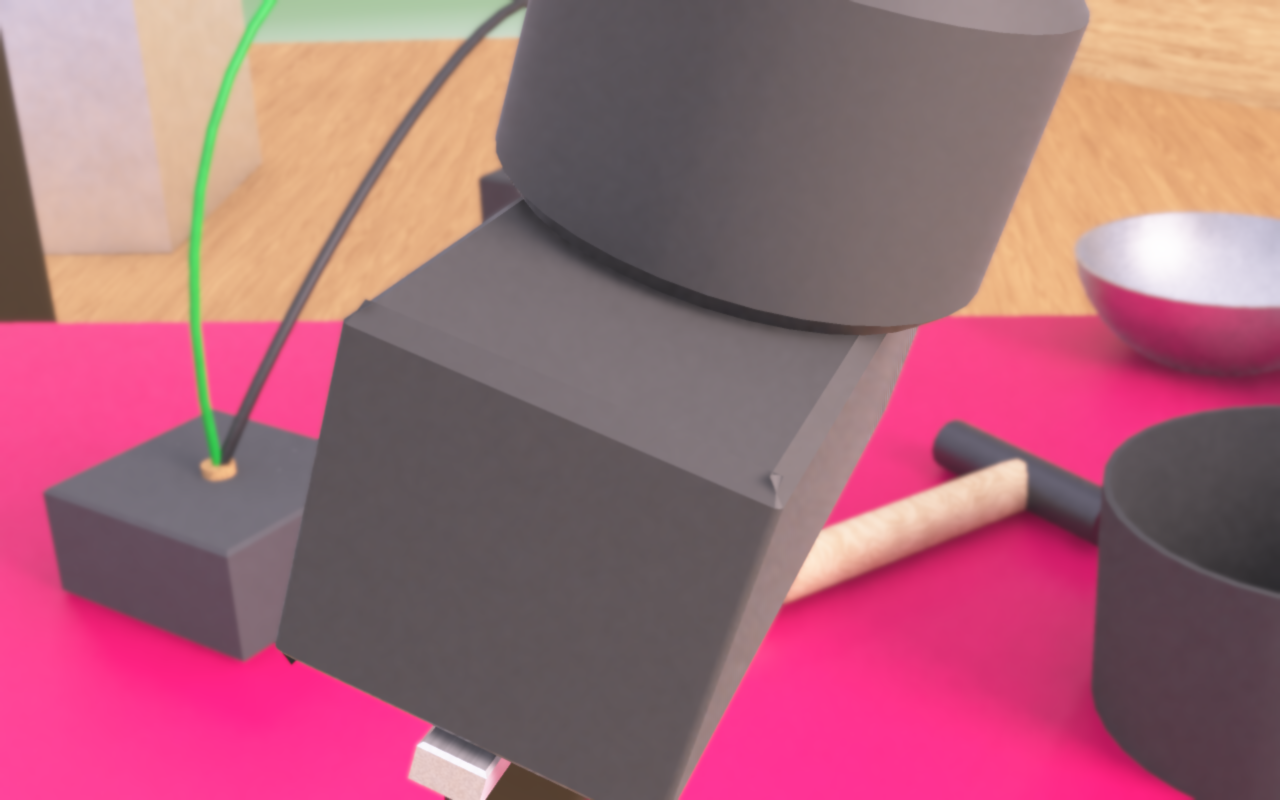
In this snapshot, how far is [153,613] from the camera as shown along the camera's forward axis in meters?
0.752

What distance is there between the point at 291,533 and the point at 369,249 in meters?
2.778

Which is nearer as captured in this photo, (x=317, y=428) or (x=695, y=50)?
(x=695, y=50)

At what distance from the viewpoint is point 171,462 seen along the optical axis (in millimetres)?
787

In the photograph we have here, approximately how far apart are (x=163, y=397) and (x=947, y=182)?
2.860 feet

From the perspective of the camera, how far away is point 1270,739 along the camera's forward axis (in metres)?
0.590

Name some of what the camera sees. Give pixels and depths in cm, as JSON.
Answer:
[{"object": "bowl", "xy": [1190, 272], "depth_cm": 105.6}]

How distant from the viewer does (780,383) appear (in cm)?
18.4

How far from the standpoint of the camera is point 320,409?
38.39 inches

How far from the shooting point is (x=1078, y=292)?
3.082 meters

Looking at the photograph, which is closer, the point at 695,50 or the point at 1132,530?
the point at 695,50

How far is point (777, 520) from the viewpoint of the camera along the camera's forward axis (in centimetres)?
16.6

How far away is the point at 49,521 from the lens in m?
0.773

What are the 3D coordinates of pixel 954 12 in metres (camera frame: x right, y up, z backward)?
(0.033, 0.041, -0.178)

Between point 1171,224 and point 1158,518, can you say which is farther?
point 1171,224

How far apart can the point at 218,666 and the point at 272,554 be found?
2.13 inches

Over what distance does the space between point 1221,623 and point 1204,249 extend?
526 mm

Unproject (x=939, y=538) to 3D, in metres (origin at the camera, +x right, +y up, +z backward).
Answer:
(0.142, -0.066, -0.790)
